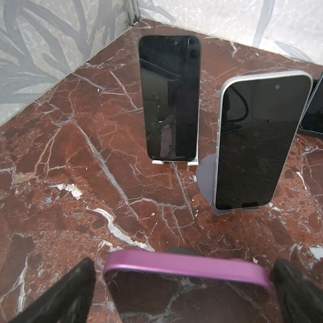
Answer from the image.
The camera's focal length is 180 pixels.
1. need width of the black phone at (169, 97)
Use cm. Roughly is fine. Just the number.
7
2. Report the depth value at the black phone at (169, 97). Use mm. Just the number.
230
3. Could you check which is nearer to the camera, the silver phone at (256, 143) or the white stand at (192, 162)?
silver phone
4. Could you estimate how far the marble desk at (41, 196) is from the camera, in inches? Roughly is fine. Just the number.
11
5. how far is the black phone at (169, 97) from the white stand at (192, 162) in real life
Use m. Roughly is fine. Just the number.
0.09
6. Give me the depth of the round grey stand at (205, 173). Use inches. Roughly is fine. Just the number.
11
